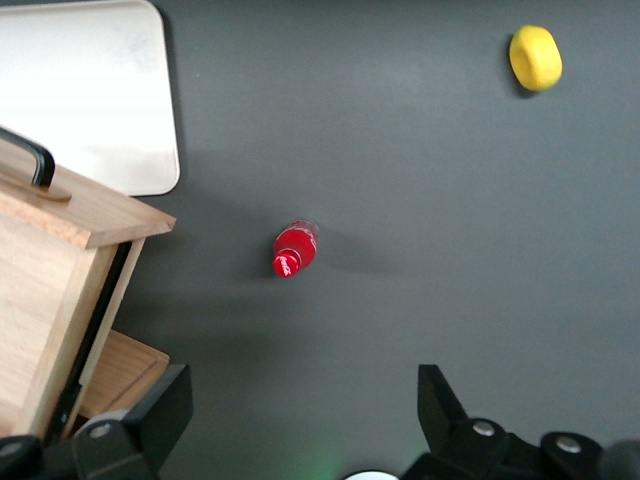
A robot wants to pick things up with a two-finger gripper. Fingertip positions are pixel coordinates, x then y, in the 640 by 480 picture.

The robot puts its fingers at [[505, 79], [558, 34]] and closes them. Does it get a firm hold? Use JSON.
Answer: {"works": true}

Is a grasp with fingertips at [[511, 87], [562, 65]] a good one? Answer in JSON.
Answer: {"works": true}

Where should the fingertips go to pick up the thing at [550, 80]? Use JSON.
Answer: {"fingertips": [[502, 69], [561, 50]]}

